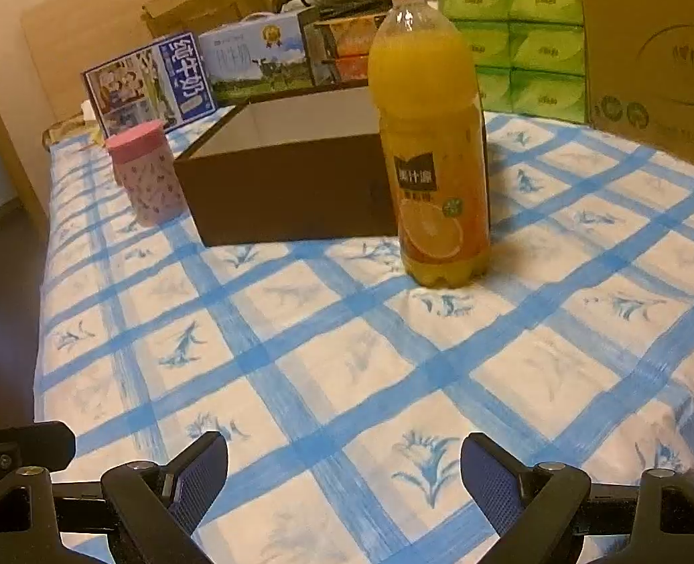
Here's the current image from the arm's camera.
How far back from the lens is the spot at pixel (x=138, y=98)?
~41.1 in.

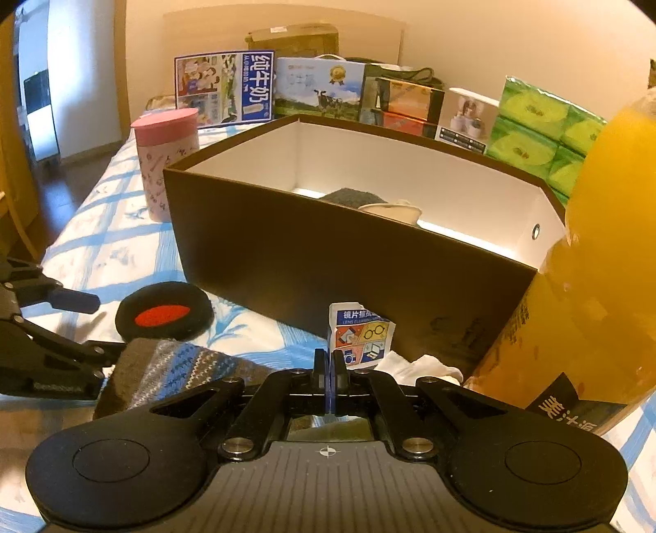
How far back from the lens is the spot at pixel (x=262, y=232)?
~7.8 in.

